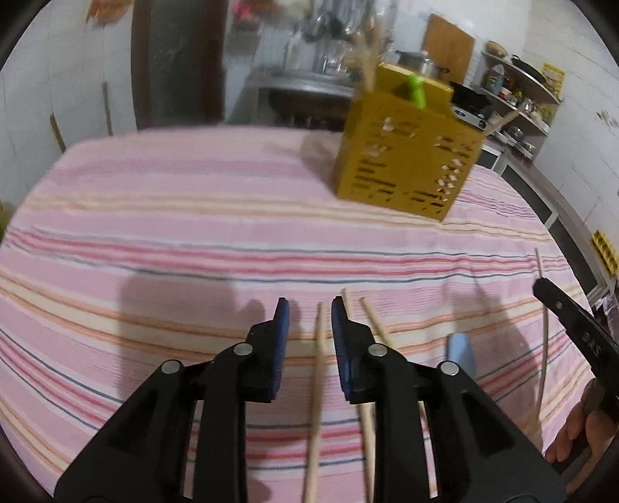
> Distance, the surface at x=337, y=228 to the surface at x=123, y=260?
[A] 203 mm
[B] 335 mm
[C] 552 mm
A
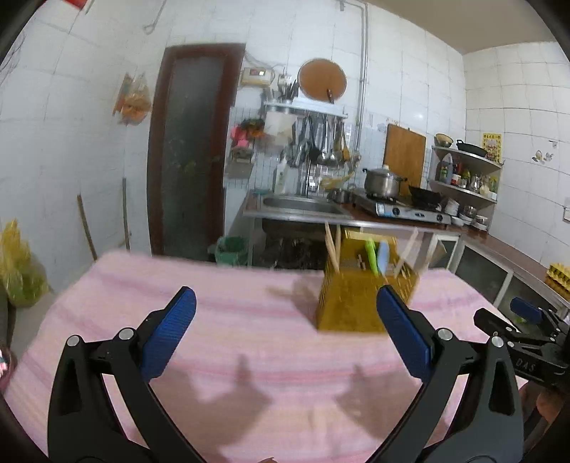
> Distance, the surface at x=338, y=83 to the surface at x=238, y=115?
[A] 512 mm
[B] 787 mm
B
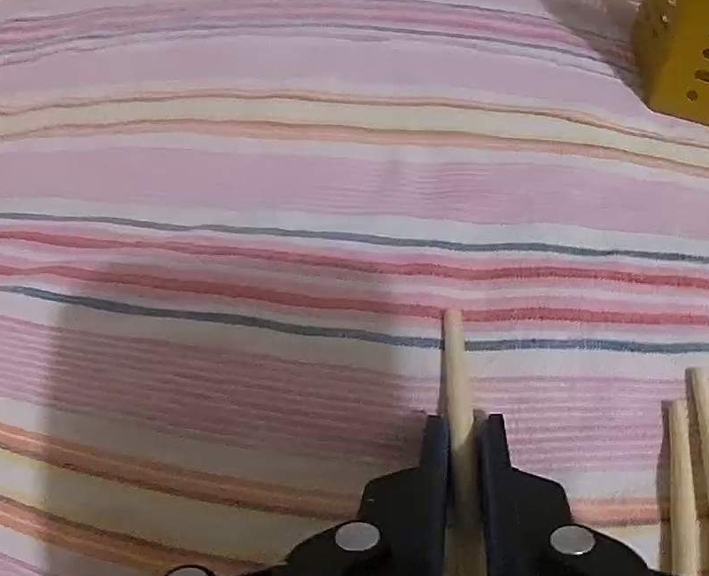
> Distance, the surface at x=699, y=478 to the surface at x=564, y=233?
[A] 131 mm
[B] 79 mm
B
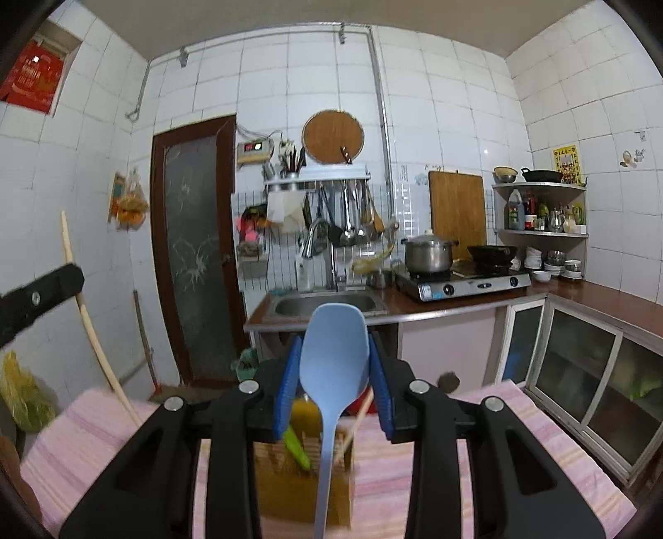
> Distance, the surface at x=130, y=336 to the surface at x=297, y=301?
[A] 817 mm
[B] 1282 mm
B
